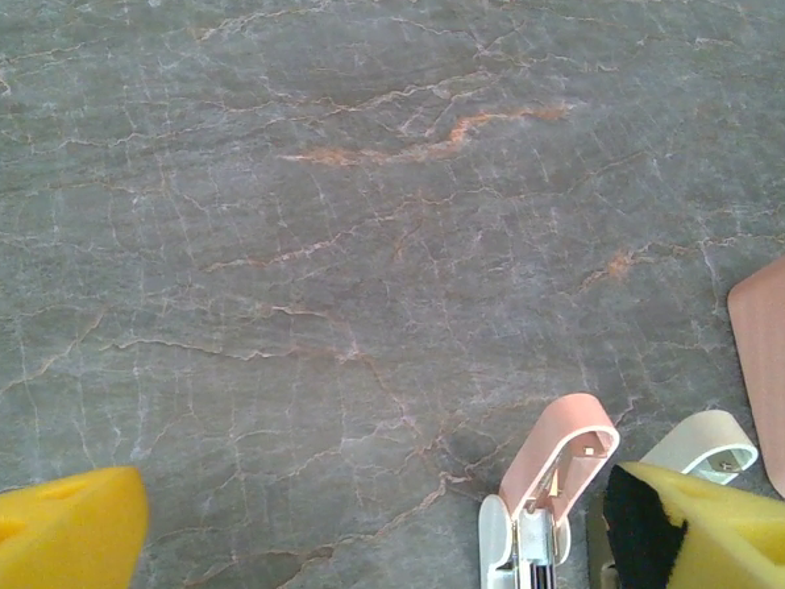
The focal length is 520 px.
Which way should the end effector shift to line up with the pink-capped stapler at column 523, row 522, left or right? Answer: Right, that's it.
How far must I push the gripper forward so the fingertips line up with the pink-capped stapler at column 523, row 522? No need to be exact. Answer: 3 inches from the fingertips.
